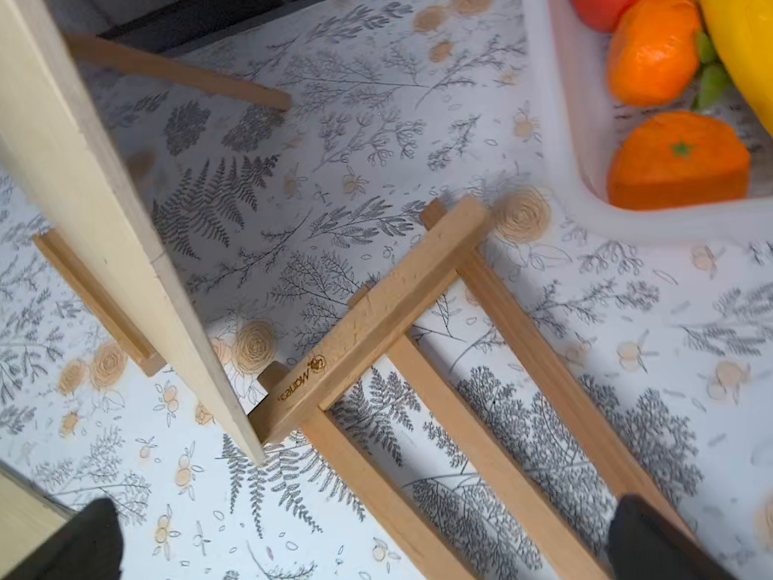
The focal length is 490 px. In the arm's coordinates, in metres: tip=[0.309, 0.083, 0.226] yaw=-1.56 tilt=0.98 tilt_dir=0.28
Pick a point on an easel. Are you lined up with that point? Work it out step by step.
Easel: at (302, 393)
Where the gripper would land if lowered straight down: (508, 517)
Error right in the image ≈ -0.106 m
Error up in the image ≈ 0.060 m
Image right, in the arm's axes = (cos(yaw), sin(yaw)) = (cos(-1.56), sin(-1.56)) = (0.011, -1.000)
Image up, in the arm's axes = (-sin(yaw), cos(yaw)) = (1.000, 0.011)
Move = error right · image right + error up · image up = -0.106 · (0.011, -1.000) + 0.060 · (1.000, 0.011) = (0.059, 0.107) m
Target = tip + move = (0.309, 0.083) + (0.059, 0.107) = (0.368, 0.190) m
Length of the move = √(0.059² + 0.107²) = 0.122 m
Lined up (within 0.02 m)? 0.122 ≥ 0.02, so no
